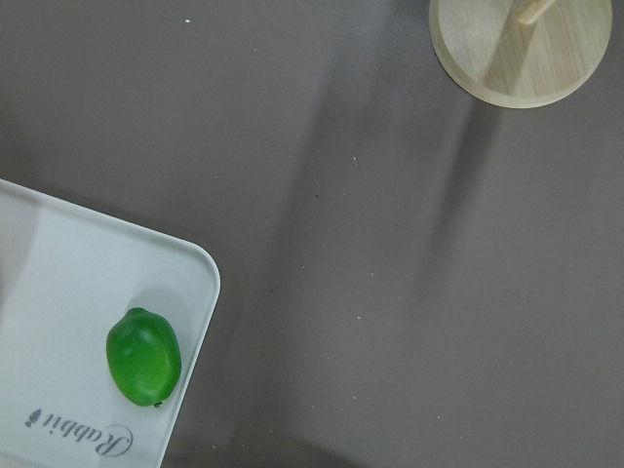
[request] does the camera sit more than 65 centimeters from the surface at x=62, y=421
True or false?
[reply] False.
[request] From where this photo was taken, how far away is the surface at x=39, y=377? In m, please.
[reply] 0.363 meters.
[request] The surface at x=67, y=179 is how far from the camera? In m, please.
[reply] 0.373 meters.
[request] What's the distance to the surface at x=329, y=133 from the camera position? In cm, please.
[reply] 37.5 centimeters.
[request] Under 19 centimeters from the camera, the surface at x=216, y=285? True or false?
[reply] False.
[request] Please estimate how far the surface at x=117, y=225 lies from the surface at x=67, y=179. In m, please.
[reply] 0.058 meters.
